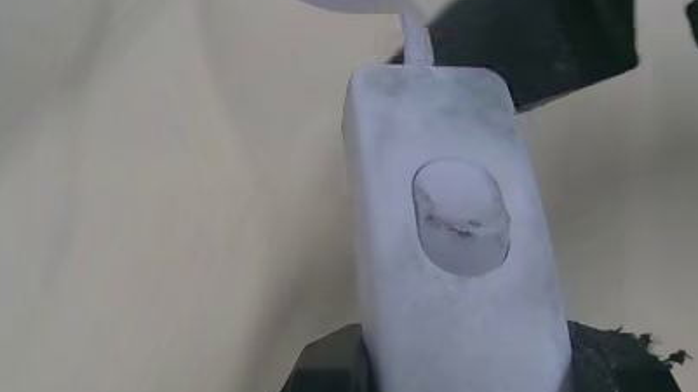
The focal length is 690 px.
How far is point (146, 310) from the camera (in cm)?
21.0
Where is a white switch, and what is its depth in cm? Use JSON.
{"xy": [455, 260], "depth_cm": 8.7}
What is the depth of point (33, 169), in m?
0.24
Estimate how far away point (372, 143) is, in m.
0.10
